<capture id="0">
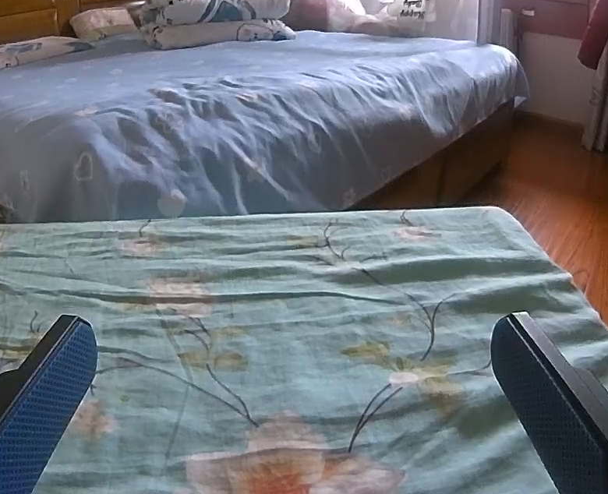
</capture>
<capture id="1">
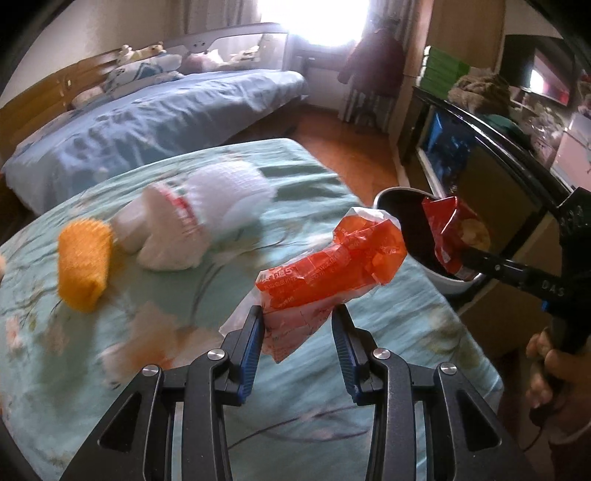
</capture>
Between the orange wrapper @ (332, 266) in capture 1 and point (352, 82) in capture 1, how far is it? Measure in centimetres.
Just about 213.0 cm.
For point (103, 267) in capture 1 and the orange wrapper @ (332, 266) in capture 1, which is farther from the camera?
I think point (103, 267) in capture 1.
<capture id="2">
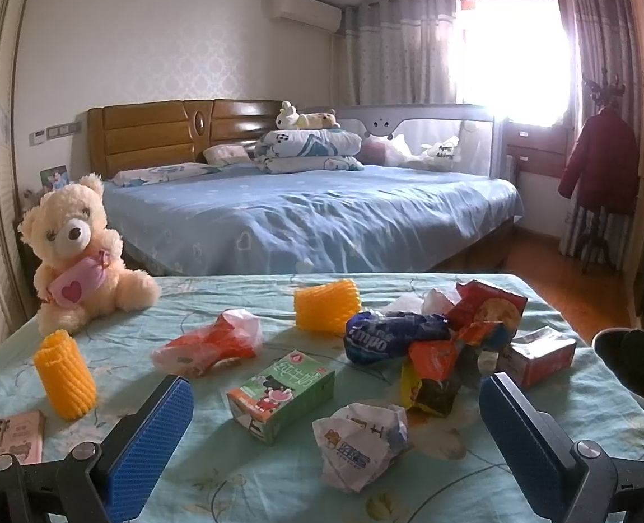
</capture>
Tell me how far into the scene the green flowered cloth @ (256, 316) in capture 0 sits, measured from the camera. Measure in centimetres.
It's about 36.2 cm away.
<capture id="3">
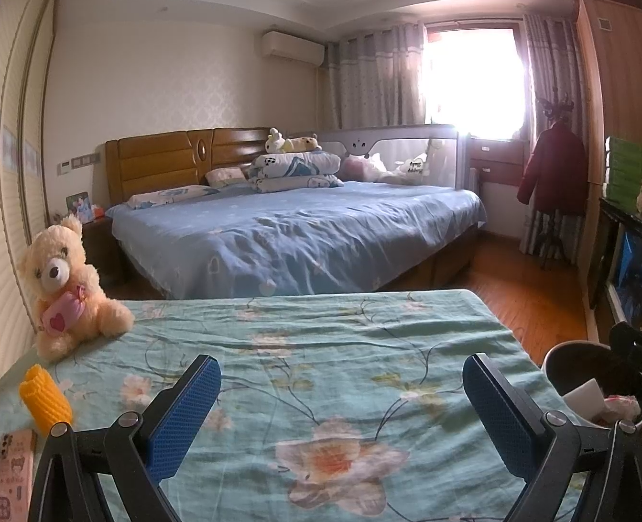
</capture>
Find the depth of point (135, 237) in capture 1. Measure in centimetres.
Its depth is about 17.9 cm.
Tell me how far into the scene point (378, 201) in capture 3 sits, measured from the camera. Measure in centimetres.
Point (378, 201) in capture 3 sits about 110.7 cm away.
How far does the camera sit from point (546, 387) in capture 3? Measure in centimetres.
23.9 cm, roughly.
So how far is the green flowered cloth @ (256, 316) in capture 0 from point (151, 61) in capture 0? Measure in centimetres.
Somewhere around 122.6 cm.
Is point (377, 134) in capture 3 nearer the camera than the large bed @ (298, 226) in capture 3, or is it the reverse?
The large bed @ (298, 226) in capture 3 sits closer.
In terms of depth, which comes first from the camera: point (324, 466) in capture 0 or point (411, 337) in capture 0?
Point (324, 466) in capture 0 is the nearer one.
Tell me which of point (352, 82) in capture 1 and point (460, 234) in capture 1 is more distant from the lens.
Point (352, 82) in capture 1 lies farther out.
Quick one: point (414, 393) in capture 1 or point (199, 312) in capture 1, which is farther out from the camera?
I think point (199, 312) in capture 1.
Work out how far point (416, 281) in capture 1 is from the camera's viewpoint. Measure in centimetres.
It's 20.4 cm away.
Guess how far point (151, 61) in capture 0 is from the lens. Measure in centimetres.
Looks like 133.7 cm.
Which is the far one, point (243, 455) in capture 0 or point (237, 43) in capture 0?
point (237, 43) in capture 0
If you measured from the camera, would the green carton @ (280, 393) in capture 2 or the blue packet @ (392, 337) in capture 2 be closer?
Pretty sure it's the green carton.
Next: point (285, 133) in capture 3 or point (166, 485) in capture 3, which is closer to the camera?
Point (166, 485) in capture 3, by the look of it.
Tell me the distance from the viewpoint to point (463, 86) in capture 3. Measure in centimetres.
It's about 215.0 cm away.
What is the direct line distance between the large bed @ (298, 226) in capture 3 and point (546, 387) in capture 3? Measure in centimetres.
About 61.5 cm apart.
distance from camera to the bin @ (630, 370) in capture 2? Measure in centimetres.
Somewhere near 28.1 cm.
